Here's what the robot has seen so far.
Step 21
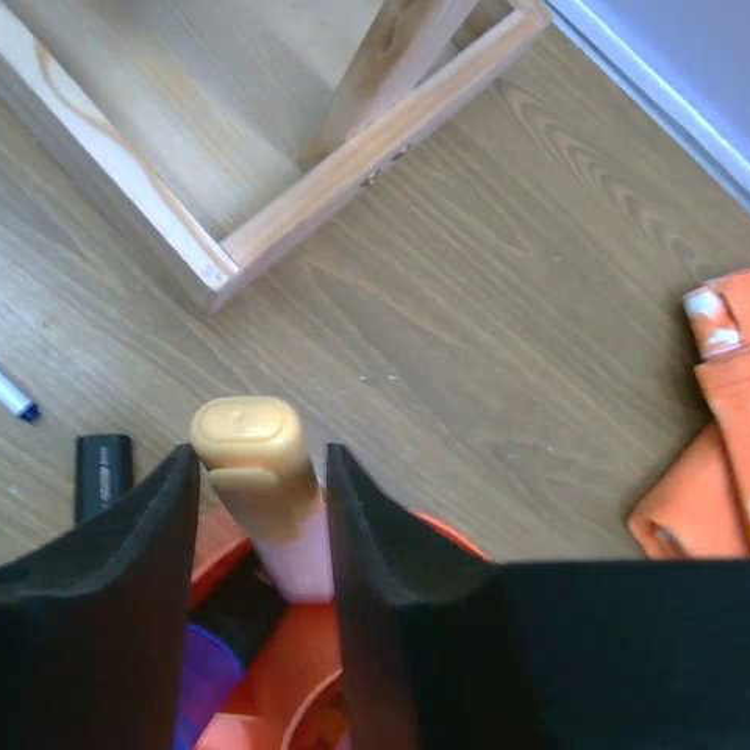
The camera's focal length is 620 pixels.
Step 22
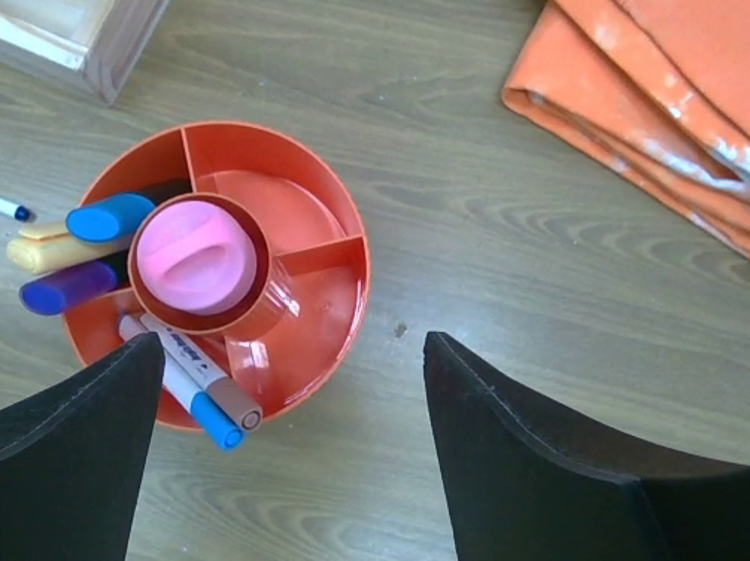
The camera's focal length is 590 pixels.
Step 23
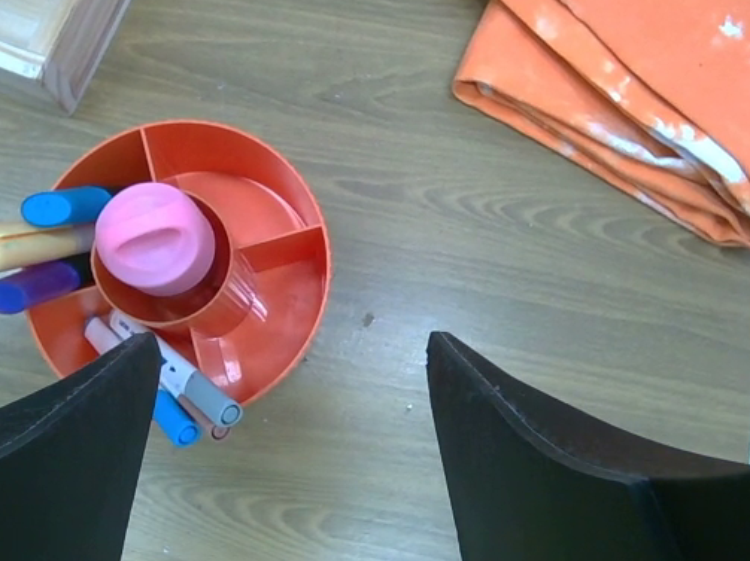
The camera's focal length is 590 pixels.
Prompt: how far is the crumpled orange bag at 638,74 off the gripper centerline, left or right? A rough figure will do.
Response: Centering the tool tip on the crumpled orange bag at 638,74 calls for a sideways translation of 0.21 metres right.

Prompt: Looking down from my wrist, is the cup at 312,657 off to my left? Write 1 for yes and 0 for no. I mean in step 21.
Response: 0

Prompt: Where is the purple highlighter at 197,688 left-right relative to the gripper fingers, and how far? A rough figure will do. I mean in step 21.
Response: The lateral shift required before the jaws line up with the purple highlighter at 197,688 is 0.02 metres left.

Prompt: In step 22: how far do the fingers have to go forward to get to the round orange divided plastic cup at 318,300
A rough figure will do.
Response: The approach-axis offset between the TCP and the round orange divided plastic cup at 318,300 is 0.13 metres.

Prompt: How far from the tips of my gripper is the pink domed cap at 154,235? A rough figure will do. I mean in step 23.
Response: Distance from the fingertips to the pink domed cap at 154,235: 0.09 metres.

